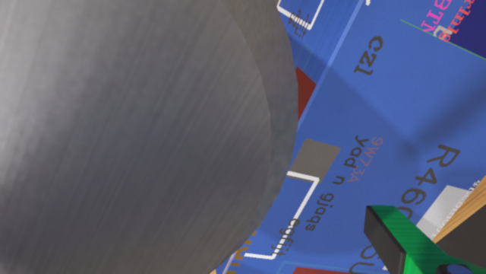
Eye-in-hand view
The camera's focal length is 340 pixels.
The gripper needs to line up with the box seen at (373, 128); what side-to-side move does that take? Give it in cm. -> right 4.2 cm
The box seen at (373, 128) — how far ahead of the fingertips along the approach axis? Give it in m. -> 0.009 m
